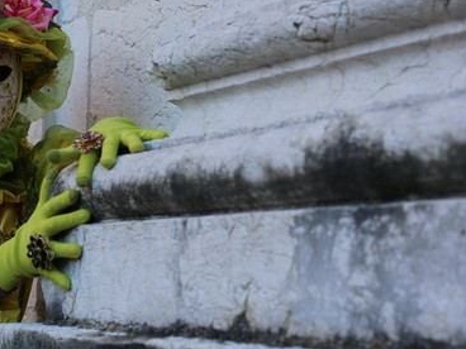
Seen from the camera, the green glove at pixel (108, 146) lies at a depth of 191 cm.
